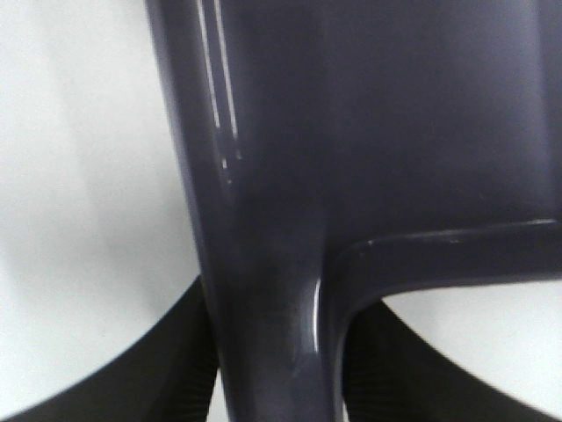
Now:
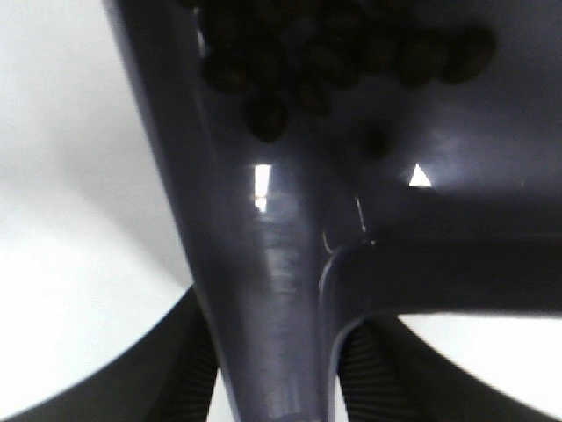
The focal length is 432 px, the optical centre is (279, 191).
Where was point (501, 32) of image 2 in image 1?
out of view
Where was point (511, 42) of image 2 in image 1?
out of view
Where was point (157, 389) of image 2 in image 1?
on the gripper
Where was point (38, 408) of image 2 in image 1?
on the gripper
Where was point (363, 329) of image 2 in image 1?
on the gripper
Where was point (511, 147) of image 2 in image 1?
out of view
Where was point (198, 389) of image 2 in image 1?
on the gripper
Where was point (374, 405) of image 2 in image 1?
on the gripper
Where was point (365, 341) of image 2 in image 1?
on the gripper
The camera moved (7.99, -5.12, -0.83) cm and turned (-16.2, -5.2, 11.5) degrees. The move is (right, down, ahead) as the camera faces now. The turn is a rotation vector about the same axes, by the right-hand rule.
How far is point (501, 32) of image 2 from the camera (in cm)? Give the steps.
In image 1: out of view, so can't triangulate
Estimated depth ≈ 10.0 cm
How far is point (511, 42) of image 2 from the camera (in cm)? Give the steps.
In image 1: out of view, so can't triangulate
Estimated depth ≈ 10.1 cm
